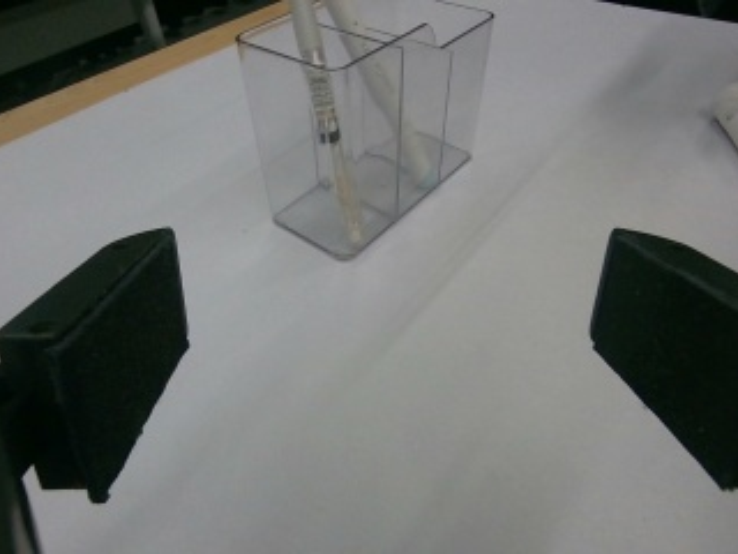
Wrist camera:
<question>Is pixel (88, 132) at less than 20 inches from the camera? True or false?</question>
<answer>true</answer>
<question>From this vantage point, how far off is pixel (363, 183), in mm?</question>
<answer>236 millimetres</answer>
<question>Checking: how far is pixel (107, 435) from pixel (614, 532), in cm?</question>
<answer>16.6 centimetres</answer>
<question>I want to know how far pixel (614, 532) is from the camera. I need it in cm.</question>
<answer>16.9 centimetres</answer>
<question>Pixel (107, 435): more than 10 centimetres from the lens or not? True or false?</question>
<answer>false</answer>
